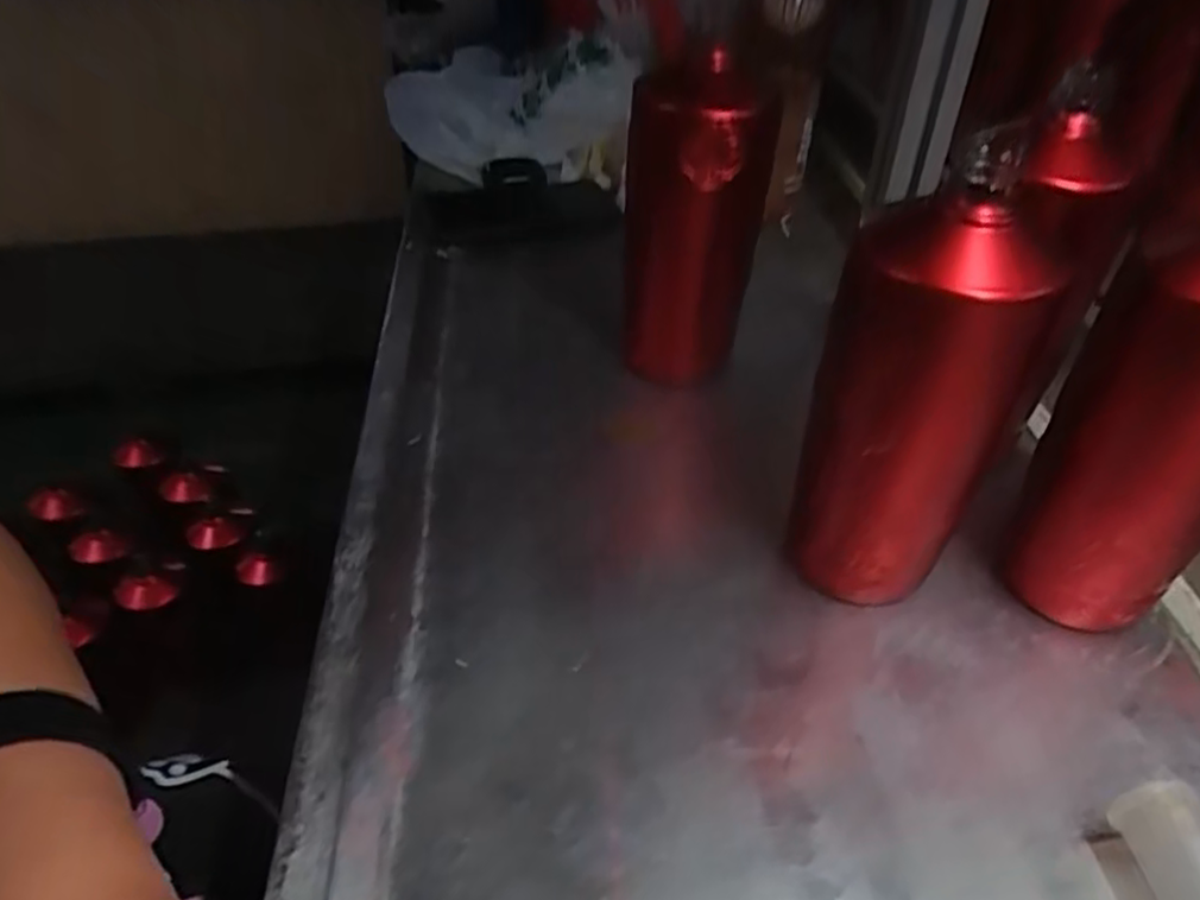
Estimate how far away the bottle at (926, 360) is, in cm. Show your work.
Edge pixels: (1023, 119), (821, 592)
Real span ≈ 23.4 cm
Span in the image = √((1023 − 821)² + (592 − 119)²) = 514 px
Focal length ≈ 820 px
Distance = focal length × real span ÷ span in the image = 820 × 23.4 ÷ 514 = 37.3 cm
